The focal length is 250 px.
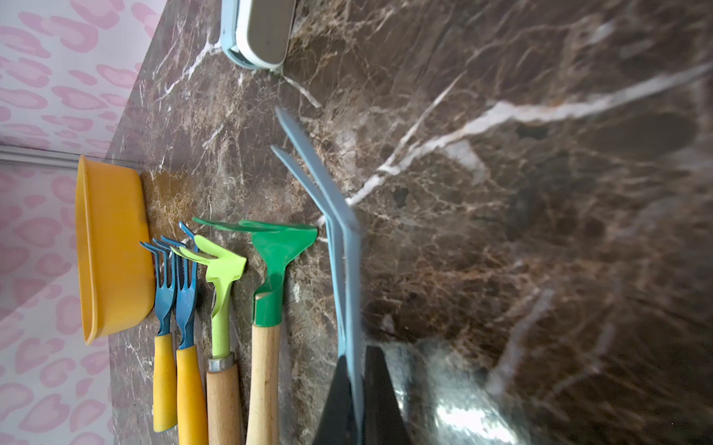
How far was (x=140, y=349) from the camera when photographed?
0.43 metres

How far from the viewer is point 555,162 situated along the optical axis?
8.2 cm

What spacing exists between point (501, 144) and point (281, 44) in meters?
0.14

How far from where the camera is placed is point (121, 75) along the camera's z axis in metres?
0.46

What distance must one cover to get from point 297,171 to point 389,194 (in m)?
0.07

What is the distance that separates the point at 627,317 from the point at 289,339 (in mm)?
161

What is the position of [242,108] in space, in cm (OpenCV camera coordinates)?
(-9.1, -8.4, 20.1)

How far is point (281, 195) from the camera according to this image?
0.561 ft

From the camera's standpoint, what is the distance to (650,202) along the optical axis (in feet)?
0.23

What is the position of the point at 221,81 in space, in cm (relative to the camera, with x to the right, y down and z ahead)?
(-12.0, -11.7, 22.4)

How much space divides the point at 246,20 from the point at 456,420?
209 mm

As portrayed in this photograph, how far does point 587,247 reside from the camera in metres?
0.08

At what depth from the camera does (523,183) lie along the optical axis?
0.09 meters

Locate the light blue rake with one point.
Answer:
[344, 239]

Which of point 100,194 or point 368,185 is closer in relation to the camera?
point 368,185

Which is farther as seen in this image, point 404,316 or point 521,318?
point 404,316

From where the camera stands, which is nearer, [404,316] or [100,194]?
[404,316]

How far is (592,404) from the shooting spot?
0.08 metres
